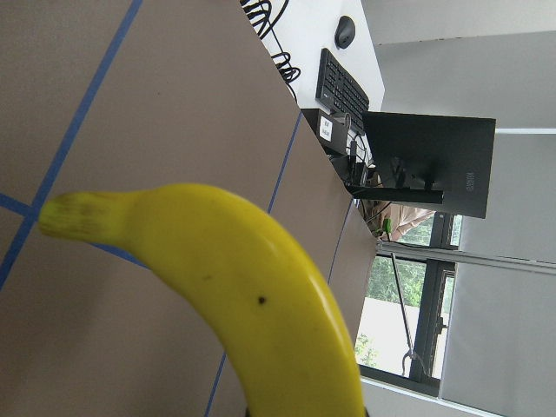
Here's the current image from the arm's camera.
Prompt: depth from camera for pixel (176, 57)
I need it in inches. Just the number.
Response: 19.5

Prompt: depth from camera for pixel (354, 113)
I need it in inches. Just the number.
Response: 53.7

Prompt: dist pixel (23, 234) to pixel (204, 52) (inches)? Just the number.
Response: 12.7

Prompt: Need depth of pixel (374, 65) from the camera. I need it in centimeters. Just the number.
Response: 158.4

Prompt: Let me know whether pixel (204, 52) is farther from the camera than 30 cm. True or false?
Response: true

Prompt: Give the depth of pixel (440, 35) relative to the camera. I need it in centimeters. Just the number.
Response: 217.8

